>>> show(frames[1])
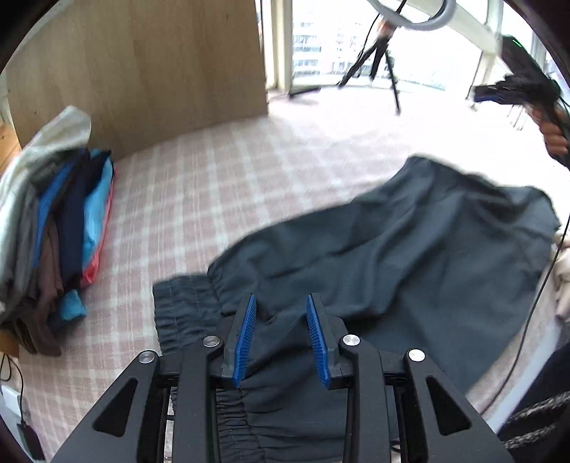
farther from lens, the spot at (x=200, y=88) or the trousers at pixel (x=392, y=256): The spot at (x=200, y=88)
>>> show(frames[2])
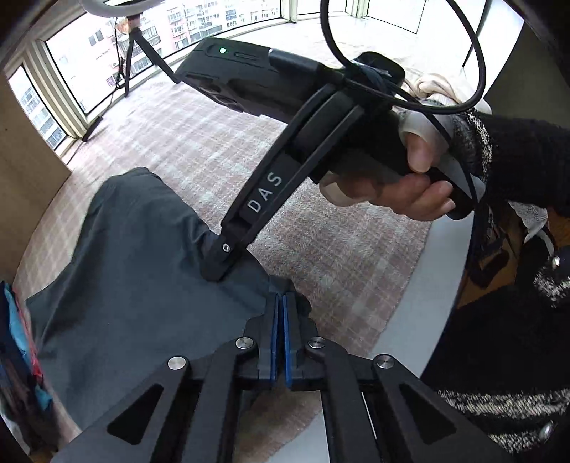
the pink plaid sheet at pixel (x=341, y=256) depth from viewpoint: 23 cm
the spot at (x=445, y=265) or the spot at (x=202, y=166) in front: The spot at (x=445, y=265)
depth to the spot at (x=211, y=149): 29 cm
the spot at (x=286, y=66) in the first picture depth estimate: 39 cm
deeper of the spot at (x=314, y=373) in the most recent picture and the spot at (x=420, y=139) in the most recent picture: The spot at (x=420, y=139) in the most recent picture
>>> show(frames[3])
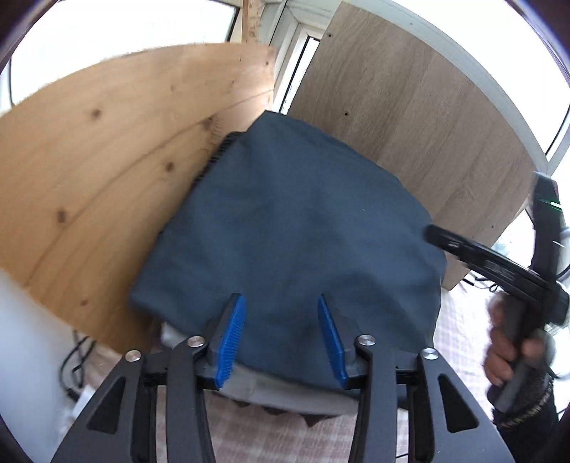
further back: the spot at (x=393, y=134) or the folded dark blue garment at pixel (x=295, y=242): The spot at (x=393, y=134)
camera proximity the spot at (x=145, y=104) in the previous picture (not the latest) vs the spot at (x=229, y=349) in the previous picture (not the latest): The spot at (x=229, y=349) in the previous picture (not the latest)
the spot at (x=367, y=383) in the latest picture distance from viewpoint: 5 cm
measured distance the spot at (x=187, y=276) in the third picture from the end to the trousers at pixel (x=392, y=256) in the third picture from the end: 20 cm
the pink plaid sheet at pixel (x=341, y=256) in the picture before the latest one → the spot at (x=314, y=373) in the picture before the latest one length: 18 cm
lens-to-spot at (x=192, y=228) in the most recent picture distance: 13 cm
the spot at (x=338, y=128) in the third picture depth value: 30 cm
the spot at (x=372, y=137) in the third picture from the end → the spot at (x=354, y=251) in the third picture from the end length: 24 cm
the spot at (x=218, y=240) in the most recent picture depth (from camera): 13 cm
